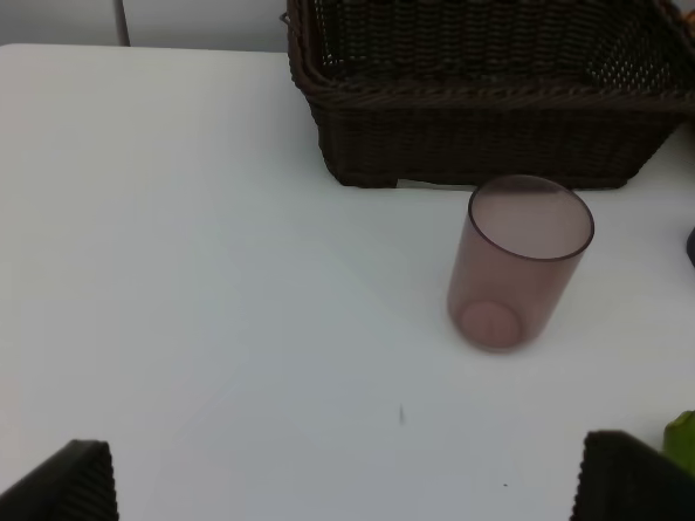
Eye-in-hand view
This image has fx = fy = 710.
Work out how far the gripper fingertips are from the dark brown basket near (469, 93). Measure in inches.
Approximately 14.9 in.
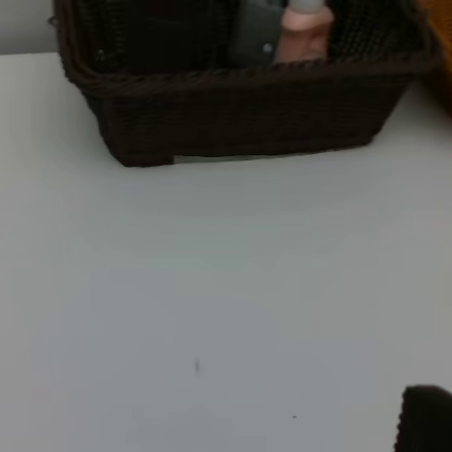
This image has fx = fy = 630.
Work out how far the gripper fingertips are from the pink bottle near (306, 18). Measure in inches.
Approximately 17.4 in.
